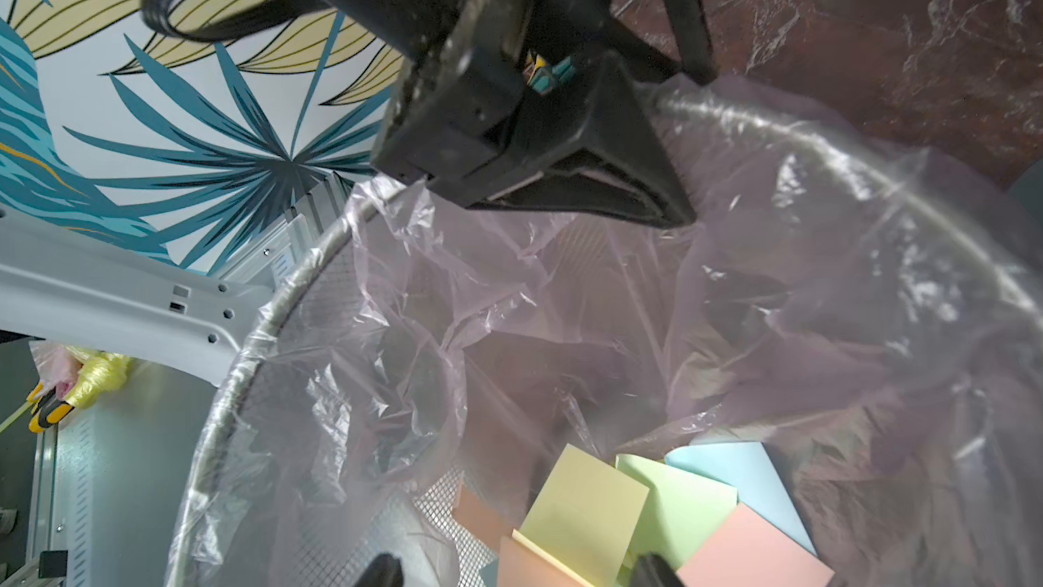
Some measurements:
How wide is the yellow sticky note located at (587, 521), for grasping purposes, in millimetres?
Around 52 mm, I'd say.
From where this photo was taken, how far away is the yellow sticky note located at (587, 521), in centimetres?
Its depth is about 25.2 cm.
